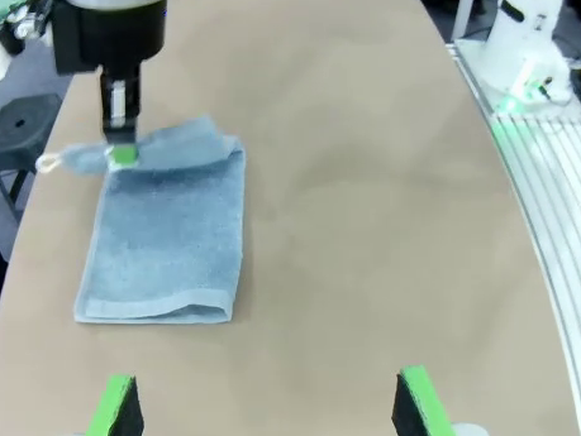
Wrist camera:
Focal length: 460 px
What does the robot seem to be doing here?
It seems to be folding a blue towel on a table.
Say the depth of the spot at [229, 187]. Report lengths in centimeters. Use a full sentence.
The depth at the spot at [229, 187] is 51.1 cm.
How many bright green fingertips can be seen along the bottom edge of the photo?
Two
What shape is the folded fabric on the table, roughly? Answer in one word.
Rectangle
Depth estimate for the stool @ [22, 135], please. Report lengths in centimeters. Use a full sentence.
As far as I can tell, the stool @ [22, 135] is 123.4 cm from the camera.
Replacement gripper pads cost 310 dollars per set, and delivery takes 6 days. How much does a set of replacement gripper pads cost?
310 dollars
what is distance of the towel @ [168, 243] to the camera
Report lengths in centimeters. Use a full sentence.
From the lens, the towel @ [168, 243] is about 46.9 cm away.
